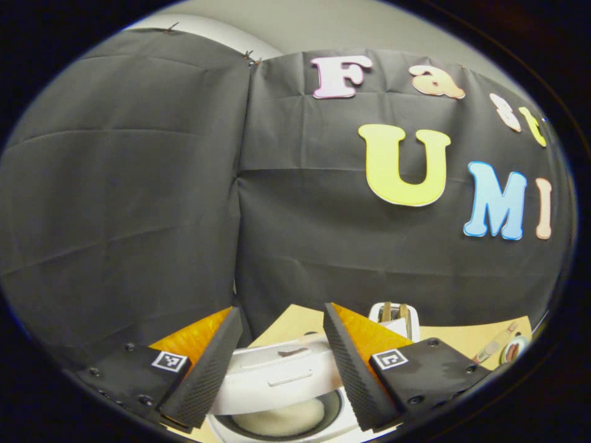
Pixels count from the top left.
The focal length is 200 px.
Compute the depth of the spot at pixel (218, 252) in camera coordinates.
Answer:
Close to 785 mm.
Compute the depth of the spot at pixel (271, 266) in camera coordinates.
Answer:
Close to 878 mm.
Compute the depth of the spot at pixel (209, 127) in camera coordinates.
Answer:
Close to 663 mm.
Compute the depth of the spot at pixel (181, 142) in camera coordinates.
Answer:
Close to 590 mm.
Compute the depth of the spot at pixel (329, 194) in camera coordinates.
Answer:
Close to 735 mm.
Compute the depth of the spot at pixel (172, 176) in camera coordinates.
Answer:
Close to 589 mm.
